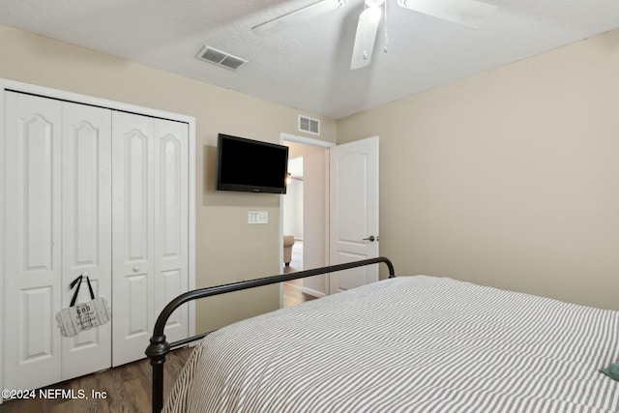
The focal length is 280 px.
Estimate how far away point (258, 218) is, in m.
3.019
